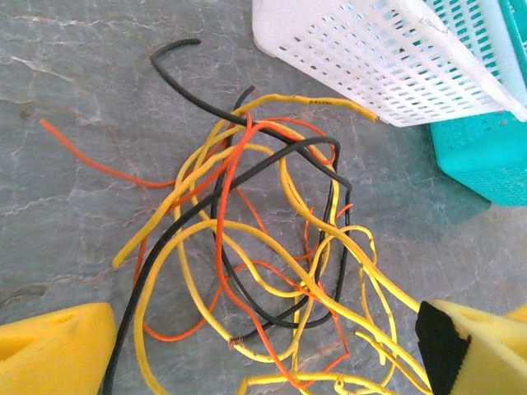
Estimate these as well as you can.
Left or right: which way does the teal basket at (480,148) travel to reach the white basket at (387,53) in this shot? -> Left.
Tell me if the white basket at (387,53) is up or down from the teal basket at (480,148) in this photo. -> Up.
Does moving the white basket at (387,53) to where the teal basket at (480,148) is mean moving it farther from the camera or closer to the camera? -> Farther.
